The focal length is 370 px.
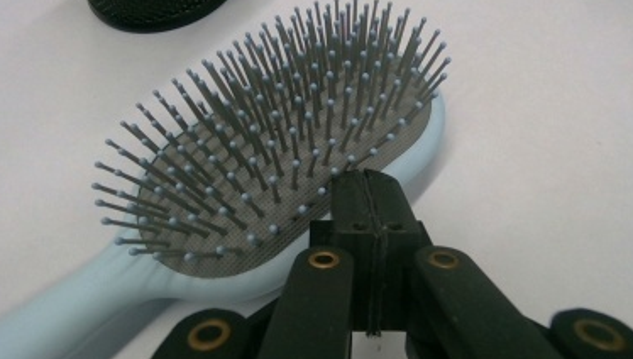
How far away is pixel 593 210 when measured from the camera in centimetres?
12.4

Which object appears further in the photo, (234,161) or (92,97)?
(92,97)

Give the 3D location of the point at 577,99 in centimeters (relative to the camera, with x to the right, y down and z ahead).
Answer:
(10.5, -3.2, 14.5)

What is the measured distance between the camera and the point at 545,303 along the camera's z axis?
0.112m

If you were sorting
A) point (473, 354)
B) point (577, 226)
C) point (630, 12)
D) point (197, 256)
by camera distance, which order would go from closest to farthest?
point (473, 354) → point (197, 256) → point (577, 226) → point (630, 12)

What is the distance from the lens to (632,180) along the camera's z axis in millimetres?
127

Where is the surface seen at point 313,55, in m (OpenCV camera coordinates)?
(-0.001, -0.035, 0.103)

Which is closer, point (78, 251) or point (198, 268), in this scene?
point (198, 268)

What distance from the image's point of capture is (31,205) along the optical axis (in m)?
0.144

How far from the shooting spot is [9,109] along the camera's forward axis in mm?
168

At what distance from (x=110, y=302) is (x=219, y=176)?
1.69 inches

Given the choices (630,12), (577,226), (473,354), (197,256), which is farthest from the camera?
(630,12)

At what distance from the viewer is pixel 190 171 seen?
0.309 ft

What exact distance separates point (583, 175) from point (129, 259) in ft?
0.495

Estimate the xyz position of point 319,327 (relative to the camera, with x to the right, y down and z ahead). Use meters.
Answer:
(0.000, 0.022, 0.055)

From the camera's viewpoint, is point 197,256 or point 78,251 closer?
point 197,256

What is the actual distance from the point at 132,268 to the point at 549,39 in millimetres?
185

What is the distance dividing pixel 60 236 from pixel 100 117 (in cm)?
5.4

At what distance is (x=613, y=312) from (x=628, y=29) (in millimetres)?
127

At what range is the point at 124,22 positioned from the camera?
0.181 meters

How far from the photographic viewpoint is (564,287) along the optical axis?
0.373ft

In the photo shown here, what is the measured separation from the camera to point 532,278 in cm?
11.5

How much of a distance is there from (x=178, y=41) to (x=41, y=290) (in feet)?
0.393
